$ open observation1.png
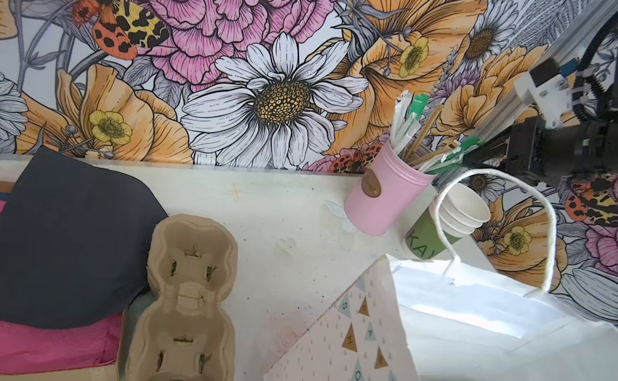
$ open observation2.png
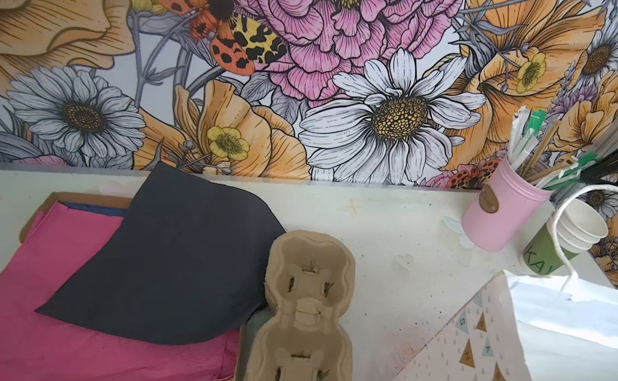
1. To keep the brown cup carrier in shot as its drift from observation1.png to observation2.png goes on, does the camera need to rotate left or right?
right
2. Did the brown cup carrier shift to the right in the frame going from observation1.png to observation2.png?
yes
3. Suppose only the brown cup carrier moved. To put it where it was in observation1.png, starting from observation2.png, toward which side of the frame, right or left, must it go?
left
